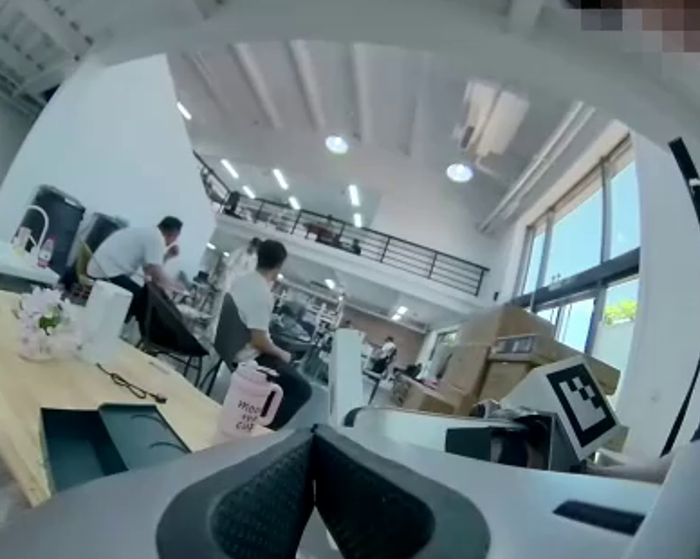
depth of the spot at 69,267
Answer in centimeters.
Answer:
212.6 centimeters
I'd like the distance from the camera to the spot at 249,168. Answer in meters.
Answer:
6.447 meters
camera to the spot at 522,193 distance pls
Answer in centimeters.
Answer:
490.9 centimeters
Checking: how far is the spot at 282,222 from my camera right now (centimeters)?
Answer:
671.6 centimeters
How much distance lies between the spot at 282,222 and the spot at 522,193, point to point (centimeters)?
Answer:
537.2 centimeters
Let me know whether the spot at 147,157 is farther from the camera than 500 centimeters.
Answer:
No
